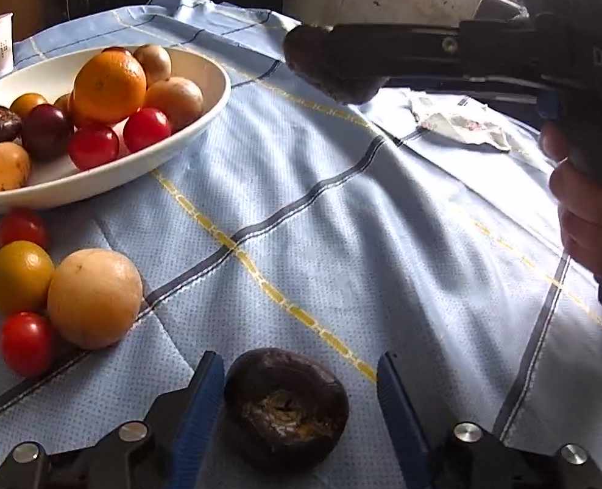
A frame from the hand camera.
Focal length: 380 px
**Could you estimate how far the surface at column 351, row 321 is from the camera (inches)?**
6.7 inches, roughly.

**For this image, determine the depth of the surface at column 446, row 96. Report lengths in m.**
Somewhere near 0.383 metres.

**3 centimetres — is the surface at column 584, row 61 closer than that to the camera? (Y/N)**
N

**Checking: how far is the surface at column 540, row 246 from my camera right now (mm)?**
I'd say 233 millimetres.

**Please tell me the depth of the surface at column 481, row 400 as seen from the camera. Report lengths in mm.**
Approximately 137 millimetres.

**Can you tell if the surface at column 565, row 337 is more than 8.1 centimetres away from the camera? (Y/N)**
Y

